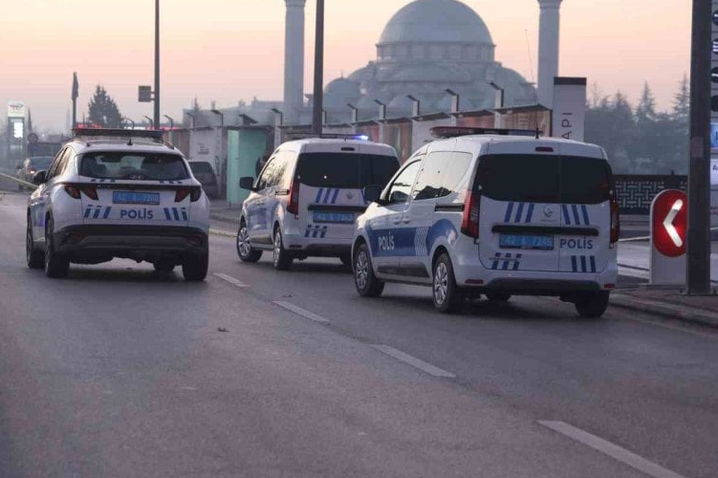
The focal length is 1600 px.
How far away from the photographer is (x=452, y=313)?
15.5m

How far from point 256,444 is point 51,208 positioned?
11293mm

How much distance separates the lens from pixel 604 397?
31.8ft

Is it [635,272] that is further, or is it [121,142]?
[635,272]

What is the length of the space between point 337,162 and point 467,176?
6259 millimetres

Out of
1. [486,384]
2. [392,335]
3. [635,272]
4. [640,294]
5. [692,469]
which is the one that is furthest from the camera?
[635,272]

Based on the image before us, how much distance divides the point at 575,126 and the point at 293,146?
7235 millimetres

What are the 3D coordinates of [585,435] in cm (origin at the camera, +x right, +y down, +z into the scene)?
(115, 100, 814)

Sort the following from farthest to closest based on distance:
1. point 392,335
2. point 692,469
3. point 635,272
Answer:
point 635,272
point 392,335
point 692,469

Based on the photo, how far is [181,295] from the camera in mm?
16596

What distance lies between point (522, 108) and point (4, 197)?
2852 centimetres

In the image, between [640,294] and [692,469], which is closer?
[692,469]

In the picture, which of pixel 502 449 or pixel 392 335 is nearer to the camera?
pixel 502 449

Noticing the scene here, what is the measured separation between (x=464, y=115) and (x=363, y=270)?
67.9 ft

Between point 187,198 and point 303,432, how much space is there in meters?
10.6

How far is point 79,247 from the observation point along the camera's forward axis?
18.0 metres

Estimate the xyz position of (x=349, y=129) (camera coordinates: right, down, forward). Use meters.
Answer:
(-0.29, -3.32, 48.69)

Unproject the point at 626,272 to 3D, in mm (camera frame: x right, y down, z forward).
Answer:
(3836, 487, 23043)

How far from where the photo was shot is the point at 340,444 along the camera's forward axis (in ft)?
25.1

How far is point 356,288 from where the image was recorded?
18.4 meters

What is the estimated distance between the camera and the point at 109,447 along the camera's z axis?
7.40 meters

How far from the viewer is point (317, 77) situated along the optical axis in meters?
32.3

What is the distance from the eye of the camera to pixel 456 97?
124ft
